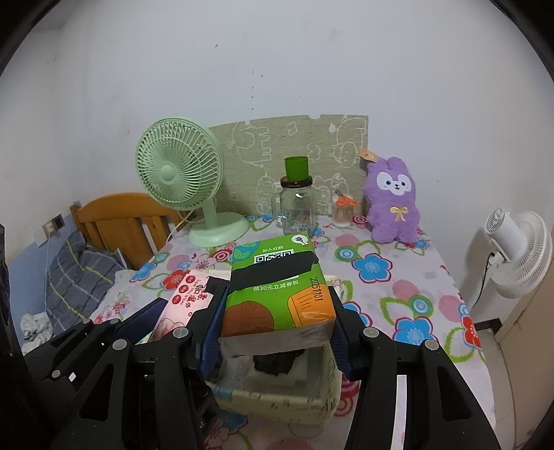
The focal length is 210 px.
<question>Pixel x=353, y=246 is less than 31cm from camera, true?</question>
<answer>No.</answer>
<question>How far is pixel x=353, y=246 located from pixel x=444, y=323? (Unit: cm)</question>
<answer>26.0cm.</answer>
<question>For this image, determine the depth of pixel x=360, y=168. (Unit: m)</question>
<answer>0.517m.</answer>
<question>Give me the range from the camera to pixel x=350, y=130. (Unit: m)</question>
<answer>0.472m.</answer>
